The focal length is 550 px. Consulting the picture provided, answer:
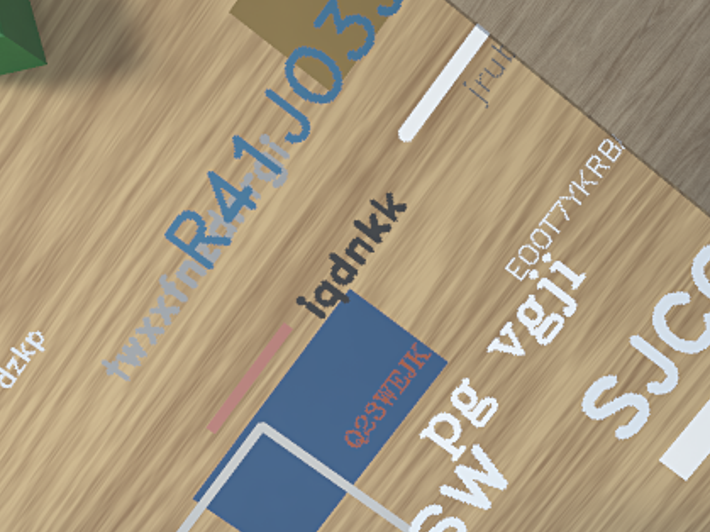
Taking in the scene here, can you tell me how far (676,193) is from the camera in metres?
0.20

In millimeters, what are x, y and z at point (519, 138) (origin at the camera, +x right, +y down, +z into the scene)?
(57, -43, 197)

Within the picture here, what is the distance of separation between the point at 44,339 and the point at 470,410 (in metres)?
0.15

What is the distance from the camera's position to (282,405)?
19.6cm

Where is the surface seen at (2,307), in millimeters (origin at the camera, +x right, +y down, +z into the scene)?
(-124, 15, 191)

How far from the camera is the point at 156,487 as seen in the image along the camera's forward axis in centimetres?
19.4

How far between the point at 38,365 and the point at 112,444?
0.04 meters

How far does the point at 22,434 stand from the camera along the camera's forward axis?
19.2 centimetres

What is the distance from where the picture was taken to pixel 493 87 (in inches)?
7.75

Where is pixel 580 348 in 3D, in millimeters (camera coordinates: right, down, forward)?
(82, 30, 200)

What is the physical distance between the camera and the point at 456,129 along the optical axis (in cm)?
19.7

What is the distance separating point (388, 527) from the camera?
0.20 m

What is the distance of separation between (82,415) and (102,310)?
0.04m

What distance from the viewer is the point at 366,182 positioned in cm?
19.6

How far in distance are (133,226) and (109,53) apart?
0.06 metres

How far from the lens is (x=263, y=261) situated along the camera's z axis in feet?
0.64
